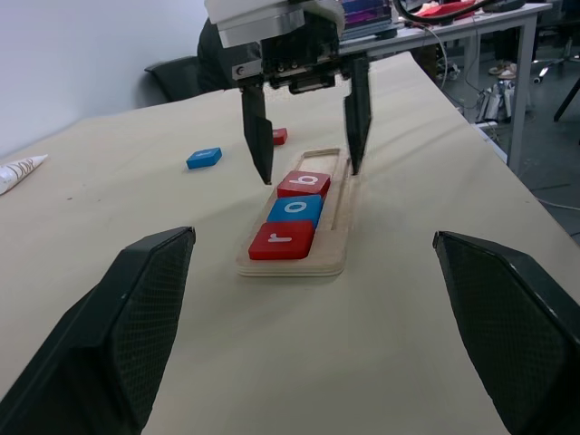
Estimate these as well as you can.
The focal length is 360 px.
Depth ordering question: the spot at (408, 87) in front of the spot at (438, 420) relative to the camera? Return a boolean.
False

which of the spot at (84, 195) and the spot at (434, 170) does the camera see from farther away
spot at (84, 195)

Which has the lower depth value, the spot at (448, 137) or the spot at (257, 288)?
spot at (257, 288)

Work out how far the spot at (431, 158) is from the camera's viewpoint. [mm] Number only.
281

